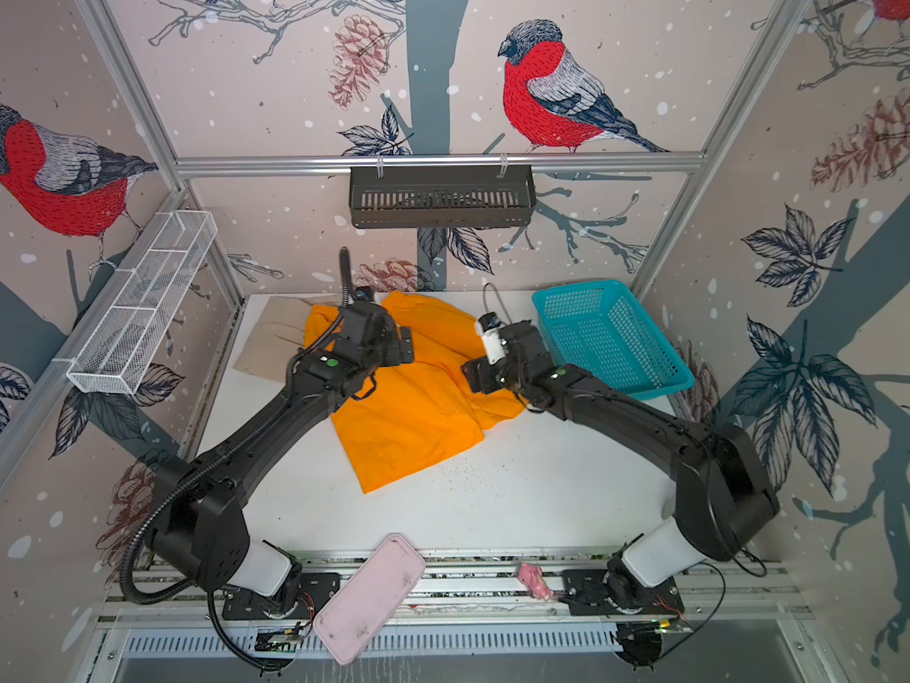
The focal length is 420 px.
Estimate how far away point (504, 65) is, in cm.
82.7
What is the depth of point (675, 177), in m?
0.99
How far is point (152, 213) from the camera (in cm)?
89.9
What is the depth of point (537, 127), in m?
0.92
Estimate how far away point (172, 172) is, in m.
0.94
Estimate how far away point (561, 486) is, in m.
0.88
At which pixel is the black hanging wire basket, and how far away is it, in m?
(503, 194), 0.953 m
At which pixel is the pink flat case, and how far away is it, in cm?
(350, 624), 68.6 cm
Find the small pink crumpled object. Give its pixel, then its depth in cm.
(533, 577), 73.2 cm
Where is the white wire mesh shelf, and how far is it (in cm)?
(113, 359), 70.6 cm
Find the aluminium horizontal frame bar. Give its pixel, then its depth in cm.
(604, 164), 95.2 cm
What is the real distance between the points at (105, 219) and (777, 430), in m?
1.30
